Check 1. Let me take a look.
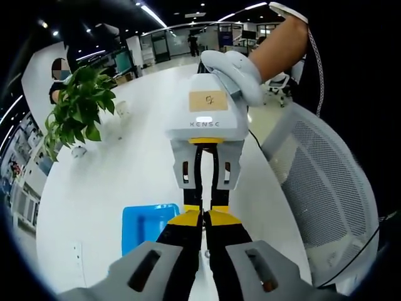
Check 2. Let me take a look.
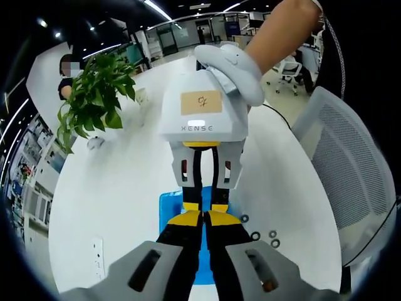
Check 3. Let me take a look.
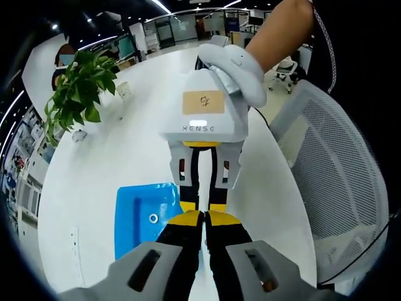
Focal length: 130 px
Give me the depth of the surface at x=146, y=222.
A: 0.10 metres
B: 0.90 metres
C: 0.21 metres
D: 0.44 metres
C
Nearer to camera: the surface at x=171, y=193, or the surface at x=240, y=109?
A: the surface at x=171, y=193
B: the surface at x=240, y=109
B
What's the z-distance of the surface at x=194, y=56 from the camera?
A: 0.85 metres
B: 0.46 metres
A
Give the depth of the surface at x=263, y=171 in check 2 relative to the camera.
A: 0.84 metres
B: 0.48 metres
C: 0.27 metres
C
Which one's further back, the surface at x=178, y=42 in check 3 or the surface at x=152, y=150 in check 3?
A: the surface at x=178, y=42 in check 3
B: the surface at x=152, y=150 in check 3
A
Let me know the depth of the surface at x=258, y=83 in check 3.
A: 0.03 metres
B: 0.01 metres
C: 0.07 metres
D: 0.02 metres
C
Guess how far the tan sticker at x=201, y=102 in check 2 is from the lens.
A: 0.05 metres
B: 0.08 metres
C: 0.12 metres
B
